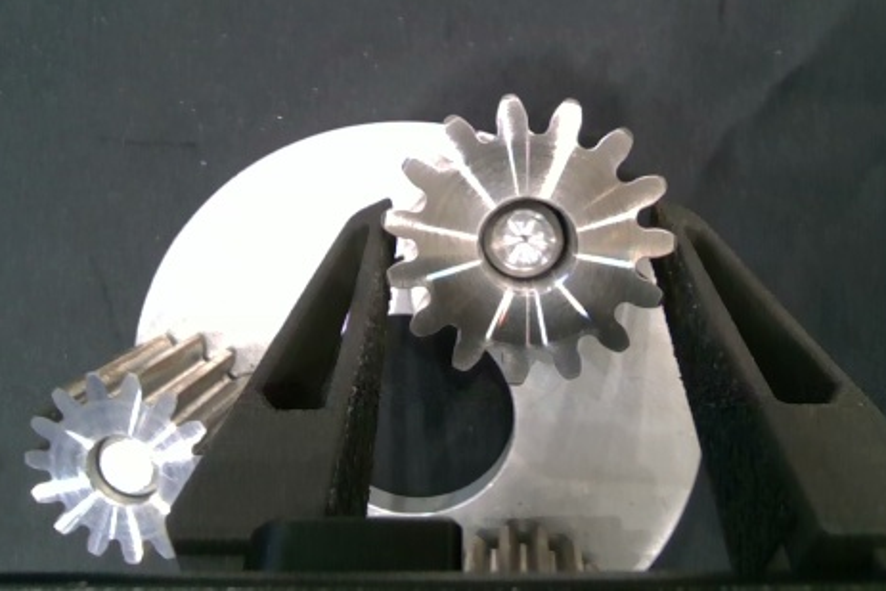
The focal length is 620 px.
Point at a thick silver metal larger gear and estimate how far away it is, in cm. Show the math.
Position in the image: (534, 243)
Opposite edges: (514, 95), (542, 360)
Apparent span = sqrt((542 - 514)^2 + (360 - 95)^2) = 266 px
Physical span: about 4.4 cm
Depth = focal length * physical span / apparent span = 620 * 4.4 / 266 = 10.3 cm
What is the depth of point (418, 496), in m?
0.156
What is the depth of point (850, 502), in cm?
6.5
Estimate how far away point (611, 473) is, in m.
0.147
